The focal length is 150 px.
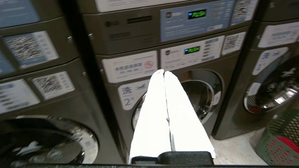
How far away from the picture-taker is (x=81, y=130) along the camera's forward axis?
0.70 meters

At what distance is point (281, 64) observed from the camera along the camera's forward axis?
845 millimetres

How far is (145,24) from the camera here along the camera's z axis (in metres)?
0.47

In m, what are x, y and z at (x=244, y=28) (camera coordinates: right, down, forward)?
(0.401, -0.247, 0.638)

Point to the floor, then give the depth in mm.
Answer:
(233, 149), 1245 mm

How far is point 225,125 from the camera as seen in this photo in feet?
3.79

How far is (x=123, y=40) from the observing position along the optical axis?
1.613ft

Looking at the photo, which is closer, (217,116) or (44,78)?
(44,78)

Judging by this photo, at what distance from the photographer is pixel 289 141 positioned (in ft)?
3.96

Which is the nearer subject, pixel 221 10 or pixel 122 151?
pixel 221 10

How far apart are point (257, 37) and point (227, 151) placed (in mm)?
936

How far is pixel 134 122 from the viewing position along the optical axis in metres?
0.80

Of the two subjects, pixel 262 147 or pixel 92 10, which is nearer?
pixel 92 10

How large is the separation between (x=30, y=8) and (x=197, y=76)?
0.65 m

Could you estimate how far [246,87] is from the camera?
2.951 feet

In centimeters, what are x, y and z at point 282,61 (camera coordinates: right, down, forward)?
(73.1, -13.5, 83.2)

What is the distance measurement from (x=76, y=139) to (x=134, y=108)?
312 millimetres

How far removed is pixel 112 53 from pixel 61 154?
1.959 ft
